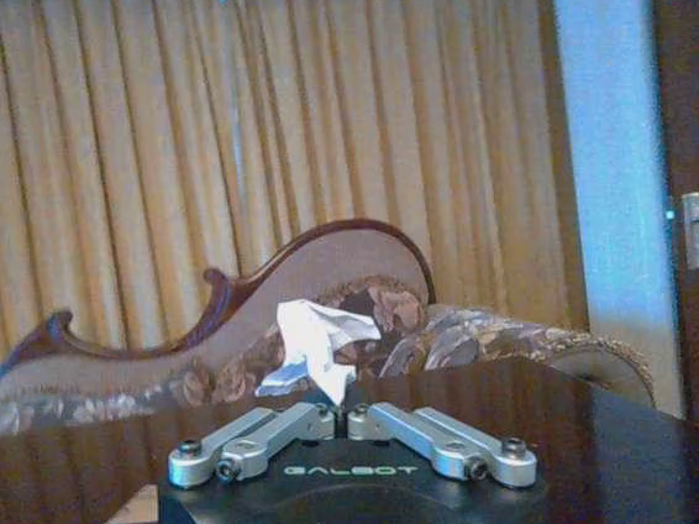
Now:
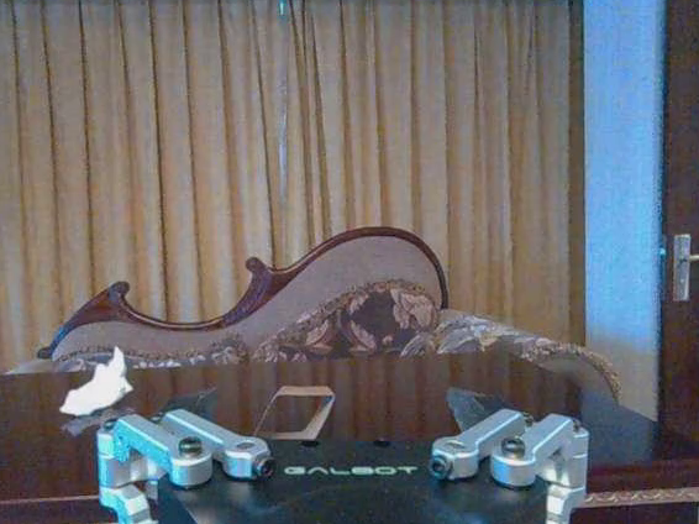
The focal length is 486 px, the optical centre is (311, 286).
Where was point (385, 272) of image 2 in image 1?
[362, 269]
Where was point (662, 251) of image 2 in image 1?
[670, 215]
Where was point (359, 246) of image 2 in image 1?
[331, 242]
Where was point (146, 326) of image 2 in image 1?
[93, 359]
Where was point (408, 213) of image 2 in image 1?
[381, 202]
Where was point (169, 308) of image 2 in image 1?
[129, 333]
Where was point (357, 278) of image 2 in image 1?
[330, 279]
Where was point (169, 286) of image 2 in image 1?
[126, 308]
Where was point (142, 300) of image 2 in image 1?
[97, 328]
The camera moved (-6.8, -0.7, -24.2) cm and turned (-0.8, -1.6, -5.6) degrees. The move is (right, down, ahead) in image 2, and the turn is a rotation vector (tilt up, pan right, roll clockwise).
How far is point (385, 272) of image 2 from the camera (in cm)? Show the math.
Match in image 1: (362, 269)
Lens distortion: small
Corrected for the turn = (362, 269) rotated by (0.8, 1.6, 5.6) degrees = (378, 268)
Disparity in x = 378 − 385 = -7 px, too small to triangulate
Depth by eye ≈ 198.3 cm
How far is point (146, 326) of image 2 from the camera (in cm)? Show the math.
Match in image 1: (93, 359)
Lens distortion: small
Corrected for the turn = (93, 359) rotated by (0.8, 1.6, 5.6) degrees = (104, 331)
Disparity in x = 104 − 146 = -42 px
Pixels from centre = 104 − 311 = -207 px
Depth = (focal length × move right − pixels from centre × move ahead) ÷ disparity = (486 × (-6.8) − (-207) × (-24.2)) ÷ (-42) = (-3304.8 − 5009.4) ÷ (-42) = -8314.2 ÷ (-42) = 198.0 cm
